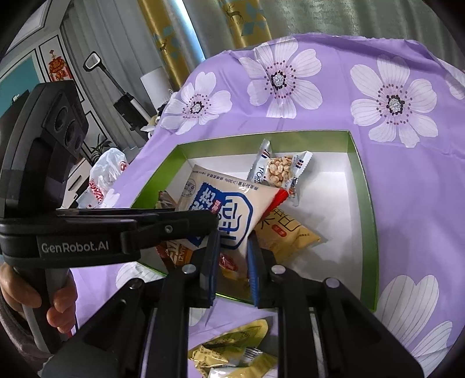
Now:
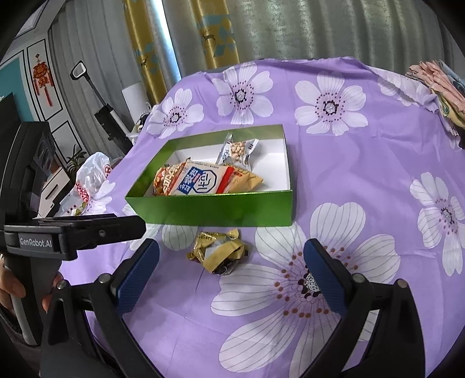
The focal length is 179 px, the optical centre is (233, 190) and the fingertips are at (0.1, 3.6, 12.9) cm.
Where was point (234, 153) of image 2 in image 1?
[273, 176]
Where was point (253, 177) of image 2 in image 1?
[305, 235]
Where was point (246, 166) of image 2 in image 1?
[291, 198]
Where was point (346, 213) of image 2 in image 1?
[420, 296]
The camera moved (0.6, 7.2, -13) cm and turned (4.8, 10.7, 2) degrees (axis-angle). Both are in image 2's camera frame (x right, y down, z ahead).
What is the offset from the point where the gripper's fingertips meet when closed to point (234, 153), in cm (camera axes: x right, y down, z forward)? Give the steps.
In image 1: (273, 176)
Lens distortion: small
With the camera's turn undone = (273, 176) rotated by (-4.8, -10.7, -2) degrees = (239, 190)
Shift in y = 190 - 153 = 37 px
Pixels from centre = 190 - 190 = 0 px
Depth = (focal length * move down - pixels from centre * move ahead) / shift = (179 * 7.2 - 0 * (-13)) / 37 = (1288.8 - 0) / 37 = 1288.8 / 37 = 34.8 cm
Right of the camera = (x - centre x) * depth / focal length = (234 - 233) * 34.8 / 179 = 0.2 cm
Down from the camera = (y - centre y) * depth / focal length = (153 - 190) * 34.8 / 179 = -7.2 cm
Offset = (right, down, depth) - fingertips = (0.2, -7.2, 34.8) - (0.1, 3.6, 12.9) = (0.1, -10.8, 21.9) cm
Between the fingers? no
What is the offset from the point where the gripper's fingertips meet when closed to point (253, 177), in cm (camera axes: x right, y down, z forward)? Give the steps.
In image 1: (305, 235)
Lens distortion: small
With the camera's turn undone = (305, 235) rotated by (-4.8, -10.7, -2) degrees = (271, 246)
Shift in y = 246 - 177 = 69 px
Pixels from centre = 246 - 190 = 56 px
Depth = (focal length * move down - pixels from centre * move ahead) / shift = (179 * 7.2 - 56 * (-13)) / 69 = (1288.8 - (-728)) / 69 = 2016.8 / 69 = 29.2 cm
Right of the camera = (x - centre x) * depth / focal length = (253 - 233) * 29.2 / 179 = 3.3 cm
Down from the camera = (y - centre y) * depth / focal length = (177 - 190) * 29.2 / 179 = -2.1 cm
Offset = (right, down, depth) - fingertips = (3.3, -2.1, 29.2) - (0.1, 3.6, 12.9) = (3.2, -5.7, 16.3) cm
Between the fingers? no
